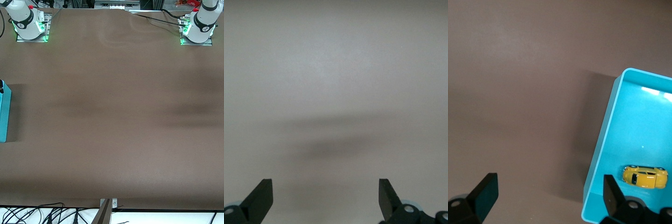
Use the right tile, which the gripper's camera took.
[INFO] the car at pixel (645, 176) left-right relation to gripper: right
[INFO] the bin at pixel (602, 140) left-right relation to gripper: right
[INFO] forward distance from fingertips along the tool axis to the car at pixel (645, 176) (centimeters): 23
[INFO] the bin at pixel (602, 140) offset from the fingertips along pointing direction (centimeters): 19
